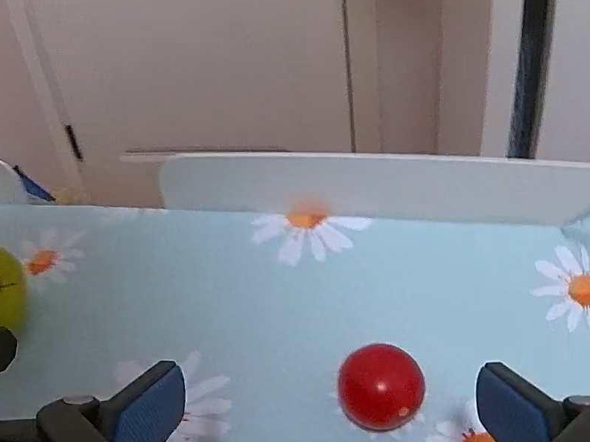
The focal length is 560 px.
Can I get the width of the small red tomato near (381, 388)?
About 3.2 centimeters.

What depth would a depth sensor at the camera report for the small red tomato near (381, 388)?
Close to 19.0 centimeters.

